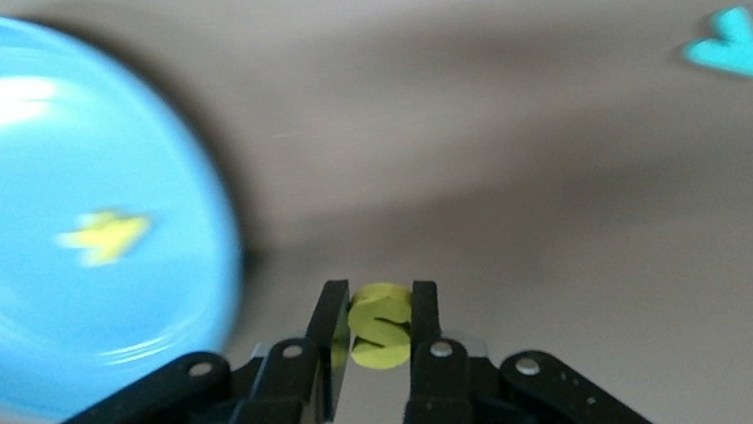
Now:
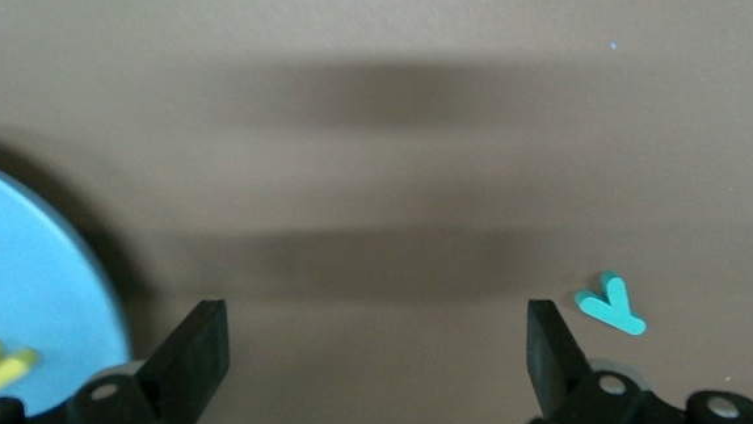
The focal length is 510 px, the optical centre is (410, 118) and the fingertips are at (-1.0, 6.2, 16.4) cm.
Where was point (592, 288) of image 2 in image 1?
[704, 34]
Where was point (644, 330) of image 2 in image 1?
out of view
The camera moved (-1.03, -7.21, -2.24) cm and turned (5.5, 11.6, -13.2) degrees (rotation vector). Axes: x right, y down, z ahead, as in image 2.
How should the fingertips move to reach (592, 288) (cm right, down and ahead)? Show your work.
Same point in image 1: (704, 34)
Lens distortion: small
Without the rotation = (704, 34) rotated by (-5.5, -11.6, 13.2) degrees = (584, 140)
Parallax in y = 140 − 288 = -148 px
Pixels from centre = 140 − 118 = 22 px
Depth = (focal length × move down − pixels from centre × move ahead) ÷ parallax = (510 × (-7.21) − 22 × (-2.24)) ÷ (-148) = (-3677.1 − (-49.28)) ÷ (-148) = -3627.82 ÷ (-148) = 24.5 cm
Right of the camera = (x − centre x) × depth ÷ focal length = (592 − 410) × 24.5 ÷ 510 = 8.7 cm
Down from the camera = (y − centre y) × depth ÷ focal length = (288 − 118) × 24.5 ÷ 510 = 8.2 cm
Offset = (right, down, depth) − fingertips = (8.7, 8.2, 24.5) − (-1.0, 6.2, 16.4) = (9.7, 2.0, 8.1) cm
Is that point where the fingertips would close? no
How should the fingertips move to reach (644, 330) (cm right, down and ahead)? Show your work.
Same point in image 1: out of view, so can't triangulate
Depth ≈ 24.7 cm
Right of the camera ≈ 11.5 cm
Down from the camera ≈ 10.3 cm
Offset = (right, down, depth) − fingertips = (11.5, 10.3, 24.7) − (-1.0, 6.2, 16.4) = (12.5, 4.1, 8.3) cm
Is that point where the fingertips would close? no
